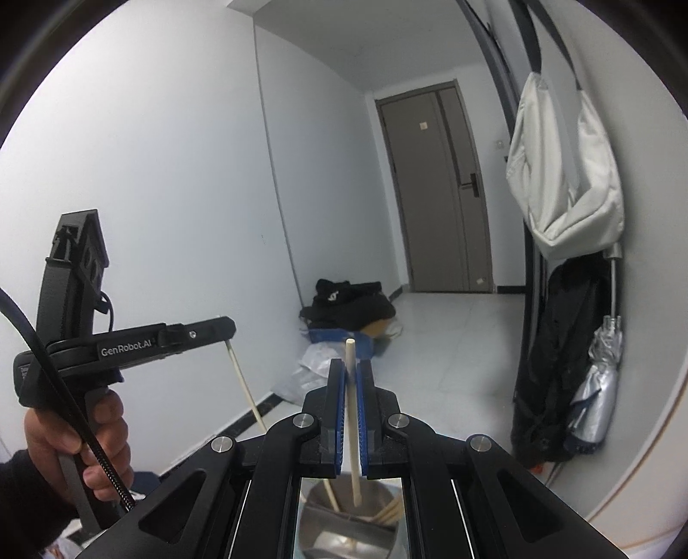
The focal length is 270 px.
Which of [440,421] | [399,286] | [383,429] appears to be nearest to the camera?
[383,429]

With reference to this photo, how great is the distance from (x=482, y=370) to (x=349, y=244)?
123.8 cm

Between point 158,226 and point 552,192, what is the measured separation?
46.32 inches

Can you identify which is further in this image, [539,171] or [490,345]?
[490,345]

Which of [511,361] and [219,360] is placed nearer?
[219,360]

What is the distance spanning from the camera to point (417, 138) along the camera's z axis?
2.098 metres

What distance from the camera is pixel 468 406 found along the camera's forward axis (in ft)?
3.405

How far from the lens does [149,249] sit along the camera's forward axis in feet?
2.564

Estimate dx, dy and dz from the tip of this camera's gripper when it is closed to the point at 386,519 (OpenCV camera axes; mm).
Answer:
(34, 182, 65)

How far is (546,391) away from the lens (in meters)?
0.350

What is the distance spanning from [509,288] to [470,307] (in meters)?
0.509

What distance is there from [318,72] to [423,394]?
2.359m

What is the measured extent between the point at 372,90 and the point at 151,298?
2.667 meters

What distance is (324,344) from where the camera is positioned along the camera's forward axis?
1.433 m

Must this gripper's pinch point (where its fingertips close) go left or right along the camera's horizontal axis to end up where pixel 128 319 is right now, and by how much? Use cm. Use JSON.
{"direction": "left", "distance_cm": 81.9}

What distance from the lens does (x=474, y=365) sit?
4.305 ft

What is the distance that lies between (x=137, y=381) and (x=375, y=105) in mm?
2842

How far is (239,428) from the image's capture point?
1089 millimetres

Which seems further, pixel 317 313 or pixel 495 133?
pixel 495 133

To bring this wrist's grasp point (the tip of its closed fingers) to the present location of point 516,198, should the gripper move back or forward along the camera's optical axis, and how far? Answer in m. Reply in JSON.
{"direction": "forward", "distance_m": 0.207}

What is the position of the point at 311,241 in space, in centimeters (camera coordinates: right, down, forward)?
(-24.3, -34.3, 156.6)

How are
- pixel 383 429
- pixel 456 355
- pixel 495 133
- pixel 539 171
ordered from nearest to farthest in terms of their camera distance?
1. pixel 383 429
2. pixel 539 171
3. pixel 456 355
4. pixel 495 133

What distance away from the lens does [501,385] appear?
1.094 meters

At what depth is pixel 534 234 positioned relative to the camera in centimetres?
31.9

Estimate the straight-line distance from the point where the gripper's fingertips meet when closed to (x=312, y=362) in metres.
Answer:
1.298

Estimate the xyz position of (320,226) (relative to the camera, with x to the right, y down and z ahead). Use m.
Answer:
(-0.198, -0.458, 1.633)

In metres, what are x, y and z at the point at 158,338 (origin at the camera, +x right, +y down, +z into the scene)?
(-0.107, 0.022, 0.117)
